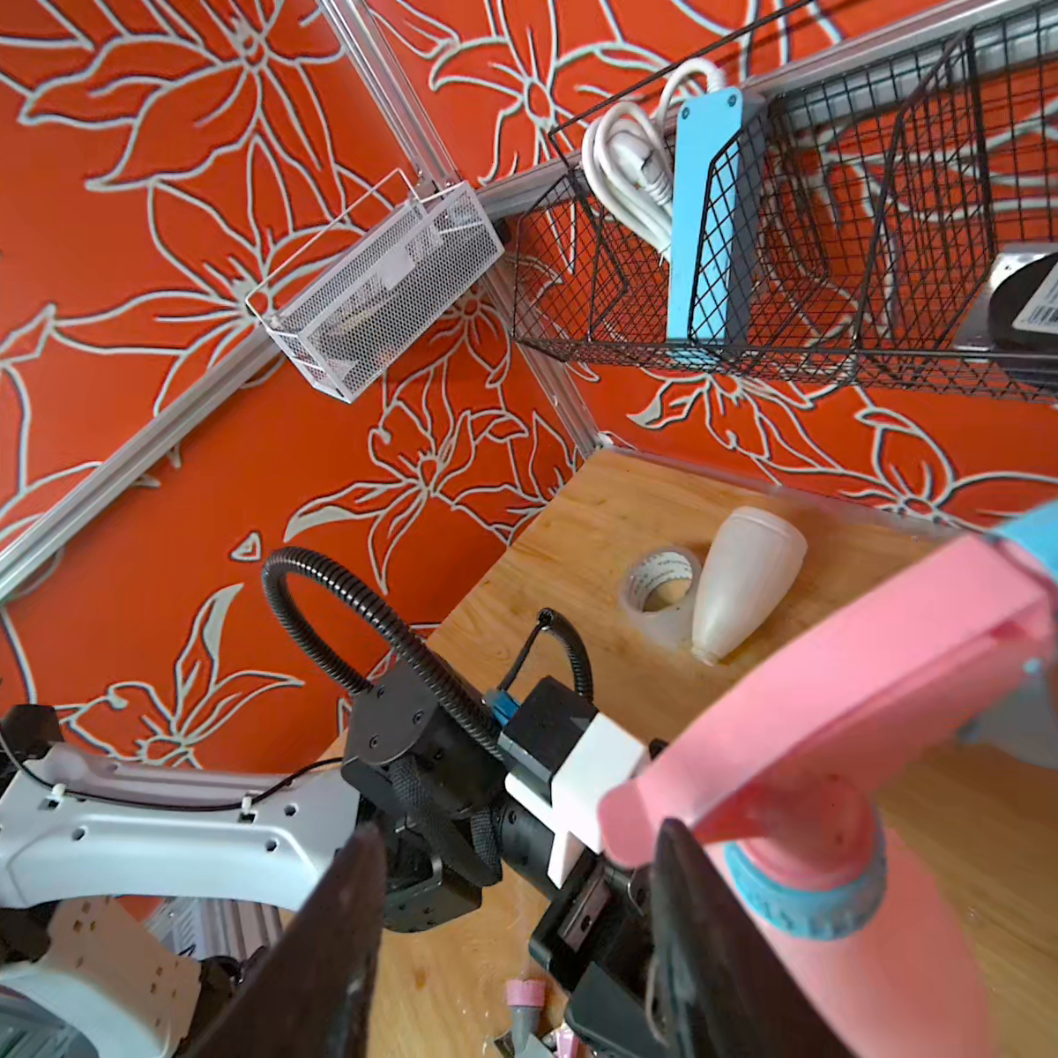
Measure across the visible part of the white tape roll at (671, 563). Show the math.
Actual size ≈ 10.2 cm
Opposite edges: (651, 639), (665, 548)
Size in pixels = √((665 - 651)² + (639 - 548)²) = 92 px
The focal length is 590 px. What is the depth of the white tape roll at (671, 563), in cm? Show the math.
Distance from the camera = focal length · actual size / size in pixels = 590 · 10.2 / 92 = 65.4 cm
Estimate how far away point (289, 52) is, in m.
0.66
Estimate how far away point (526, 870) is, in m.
0.28
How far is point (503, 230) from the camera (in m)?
0.72
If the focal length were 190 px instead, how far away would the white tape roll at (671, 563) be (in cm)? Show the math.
Distance from the camera = focal length · actual size / size in pixels = 190 · 10.2 / 92 = 21.1 cm
